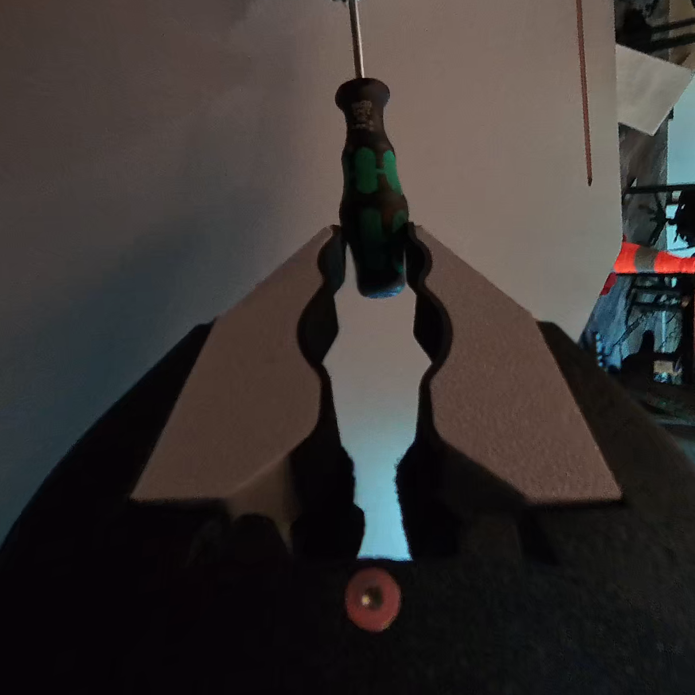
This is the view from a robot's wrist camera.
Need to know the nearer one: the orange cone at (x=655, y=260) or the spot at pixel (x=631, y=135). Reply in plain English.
I'd say the orange cone at (x=655, y=260).

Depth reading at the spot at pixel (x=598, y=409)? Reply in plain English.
Around 3.0 in.

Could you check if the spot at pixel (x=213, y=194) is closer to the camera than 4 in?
No.

